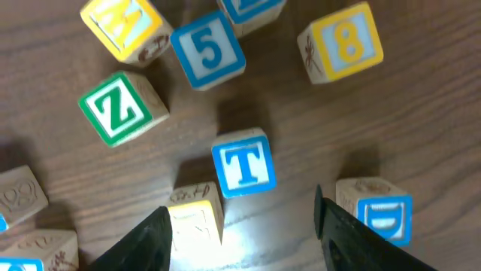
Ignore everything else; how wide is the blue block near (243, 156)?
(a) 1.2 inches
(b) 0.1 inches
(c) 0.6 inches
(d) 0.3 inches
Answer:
(a) 1.2 inches
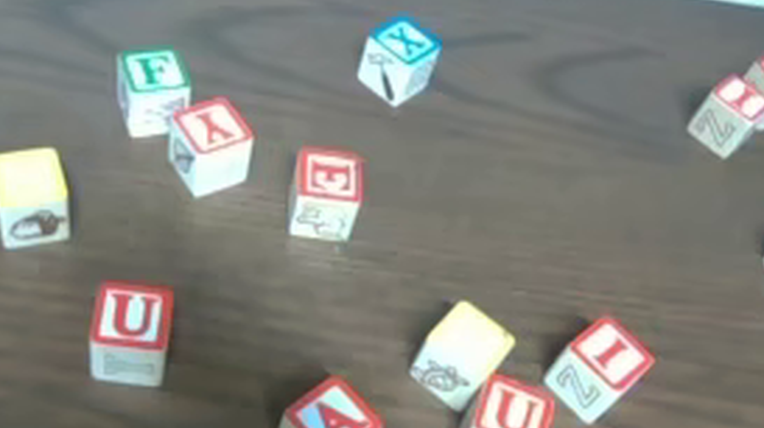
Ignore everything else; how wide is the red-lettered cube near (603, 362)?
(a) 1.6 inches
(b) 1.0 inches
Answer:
(a) 1.6 inches
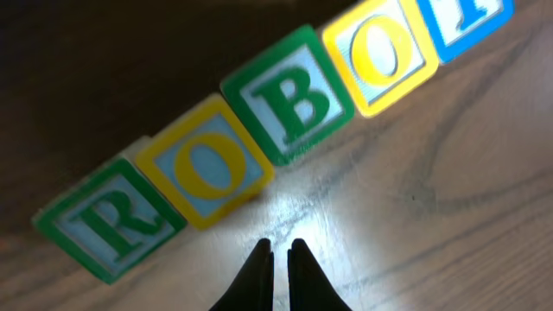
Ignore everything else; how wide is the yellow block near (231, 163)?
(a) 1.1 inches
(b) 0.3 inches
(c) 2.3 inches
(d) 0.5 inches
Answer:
(a) 1.1 inches
